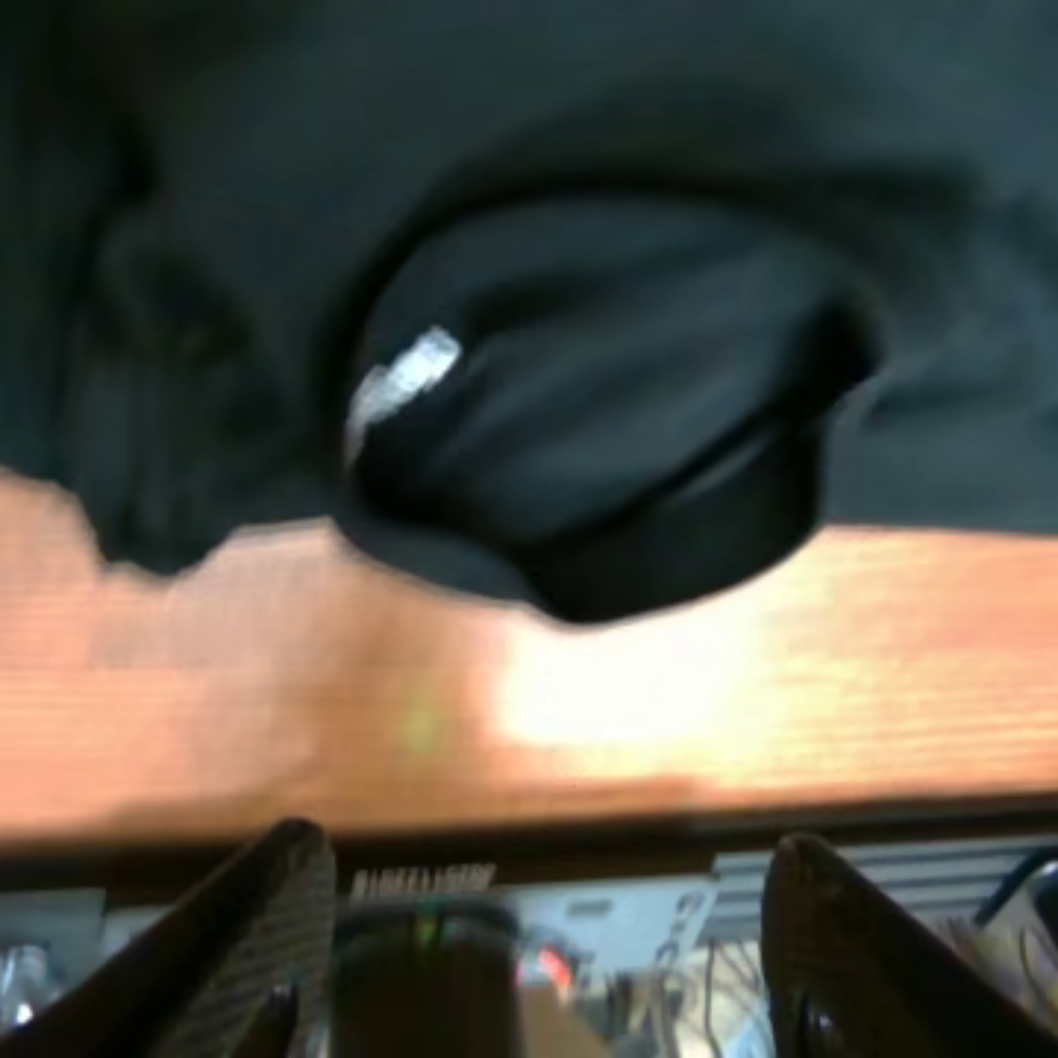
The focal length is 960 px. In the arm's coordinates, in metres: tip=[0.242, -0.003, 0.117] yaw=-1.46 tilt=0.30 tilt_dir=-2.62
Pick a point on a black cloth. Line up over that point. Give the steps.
Black cloth: pixel (889, 263)
Spot straight below the gripper: (479, 292)
Error right in the picture ≈ 0.081 m
Error up in the picture ≈ 0.004 m
Picture right, in the arm's axes = (cos(yaw), sin(yaw)) = (cos(-1.46), sin(-1.46)) = (0.111, -0.994)
Picture up, in the arm's axes = (-sin(yaw), cos(yaw)) = (0.994, 0.111)
Move = error right × picture right + error up × picture up = 0.081 × (0.111, -0.994) + 0.004 × (0.994, 0.111) = (0.013, -0.080) m
New position = tip + move = (0.242, -0.003) + (0.013, -0.080) = (0.255, -0.083) m
Distance to move = √(0.013² + (-0.080)²) = 0.081 m
Already lined up (within 0.02 m)? 0.081 ≥ 0.02, so no
